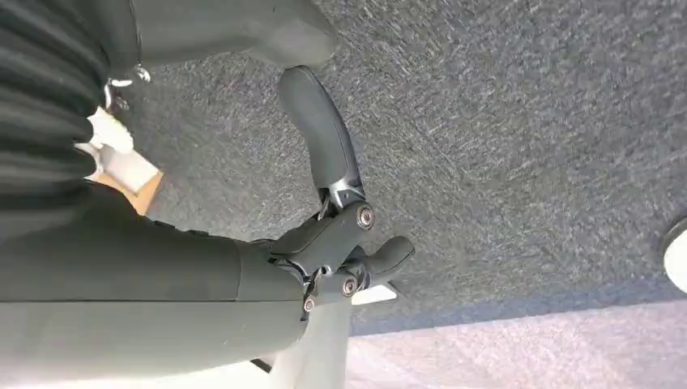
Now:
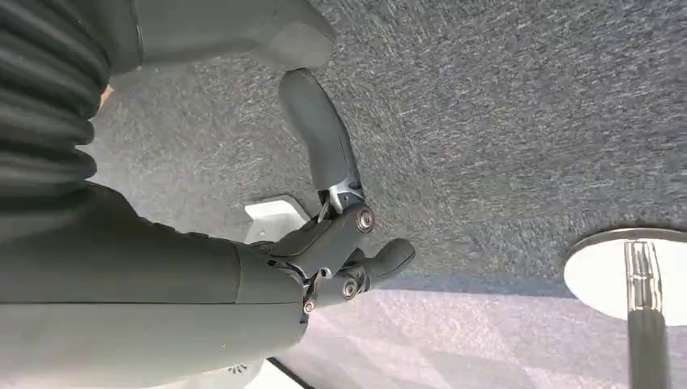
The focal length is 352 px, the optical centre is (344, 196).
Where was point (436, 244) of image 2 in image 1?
[502, 263]
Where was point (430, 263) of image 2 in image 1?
[500, 286]
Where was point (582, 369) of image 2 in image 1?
out of view
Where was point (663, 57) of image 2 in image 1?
out of view
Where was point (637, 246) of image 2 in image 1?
out of view
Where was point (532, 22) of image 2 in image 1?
[544, 1]
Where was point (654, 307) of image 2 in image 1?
out of view
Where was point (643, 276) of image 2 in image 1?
out of view
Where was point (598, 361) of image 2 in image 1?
out of view
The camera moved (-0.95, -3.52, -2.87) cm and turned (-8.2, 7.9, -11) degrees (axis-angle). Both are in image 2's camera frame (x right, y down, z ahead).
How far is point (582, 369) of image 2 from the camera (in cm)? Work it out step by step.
Same point in image 1: out of view, so can't triangulate
Depth ≈ 127.6 cm
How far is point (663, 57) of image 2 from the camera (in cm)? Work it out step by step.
Same point in image 1: out of view, so can't triangulate
Depth ≈ 51.7 cm
